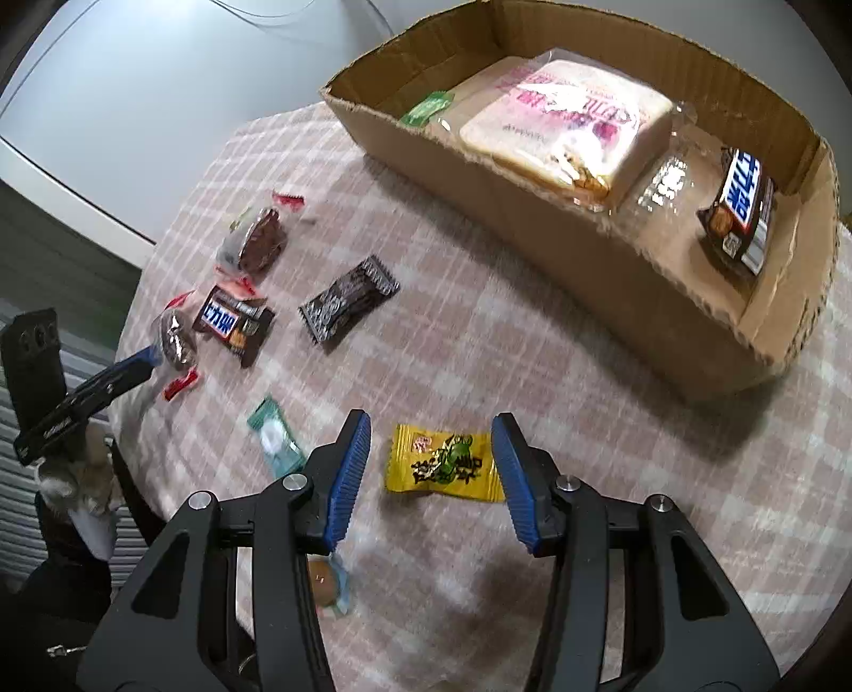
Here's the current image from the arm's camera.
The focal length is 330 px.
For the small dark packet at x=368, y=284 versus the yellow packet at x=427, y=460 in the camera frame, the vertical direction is up.
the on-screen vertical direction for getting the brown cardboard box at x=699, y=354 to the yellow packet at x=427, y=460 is down
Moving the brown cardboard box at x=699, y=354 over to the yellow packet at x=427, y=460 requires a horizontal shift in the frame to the left.
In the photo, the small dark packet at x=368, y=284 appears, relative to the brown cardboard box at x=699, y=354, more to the left.
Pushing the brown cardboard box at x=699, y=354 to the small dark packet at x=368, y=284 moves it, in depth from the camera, farther
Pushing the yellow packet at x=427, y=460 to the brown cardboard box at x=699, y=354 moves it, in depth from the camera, closer
